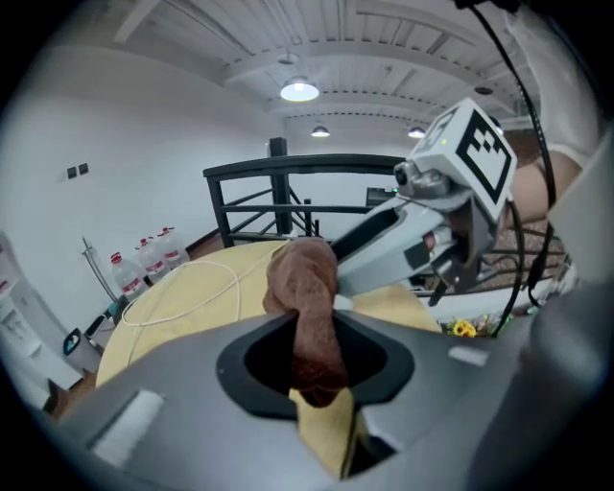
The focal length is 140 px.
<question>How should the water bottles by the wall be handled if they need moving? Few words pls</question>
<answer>Keep upright, grip firmly</answer>
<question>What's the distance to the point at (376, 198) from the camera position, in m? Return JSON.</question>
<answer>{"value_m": 5.05}</answer>
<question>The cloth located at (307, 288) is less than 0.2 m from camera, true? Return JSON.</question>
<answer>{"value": true}</answer>
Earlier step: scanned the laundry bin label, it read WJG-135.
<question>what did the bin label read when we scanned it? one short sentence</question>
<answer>The bin label read WJG-135.</answer>
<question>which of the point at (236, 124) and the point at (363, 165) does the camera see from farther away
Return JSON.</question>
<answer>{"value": "point at (236, 124)"}</answer>
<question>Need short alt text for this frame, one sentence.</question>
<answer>A wrist camera view of a gripper holding brown fabric near a round yellow table, with another gripper device alongside.</answer>
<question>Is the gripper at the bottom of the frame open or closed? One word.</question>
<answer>Closed</answer>
